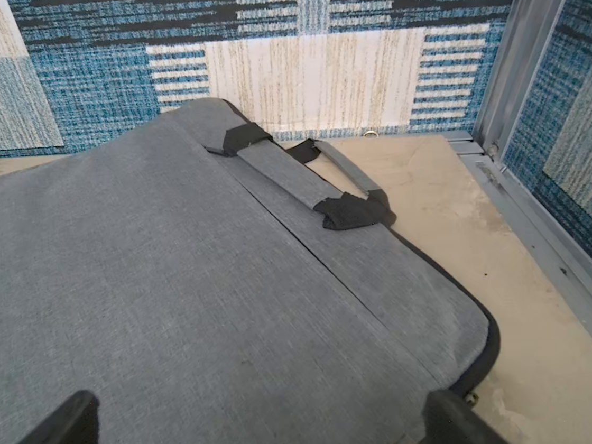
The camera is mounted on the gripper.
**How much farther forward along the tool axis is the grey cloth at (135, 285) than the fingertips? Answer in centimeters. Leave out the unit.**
13.4

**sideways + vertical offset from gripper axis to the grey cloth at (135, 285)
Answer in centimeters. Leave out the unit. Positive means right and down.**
-8.8, 6.1

